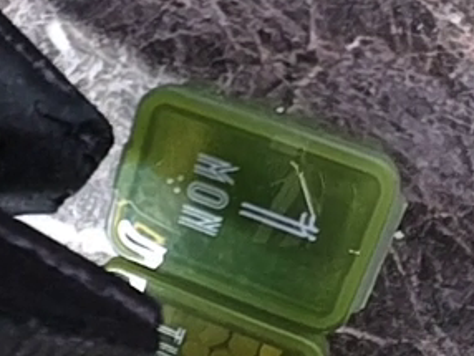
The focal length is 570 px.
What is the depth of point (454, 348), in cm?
9.8
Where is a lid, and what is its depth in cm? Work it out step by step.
Position in the image: (270, 212)
Edge pixels: (122, 160), (384, 254)
Span in pixels = √((384 − 122)² + (254 − 160)²) = 278 px
True span ≈ 4.2 cm
Depth = focal length × true span / span in pixels = 570 × 4.2 / 278 = 8.6 cm
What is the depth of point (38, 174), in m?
0.08
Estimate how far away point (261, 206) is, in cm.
8.0
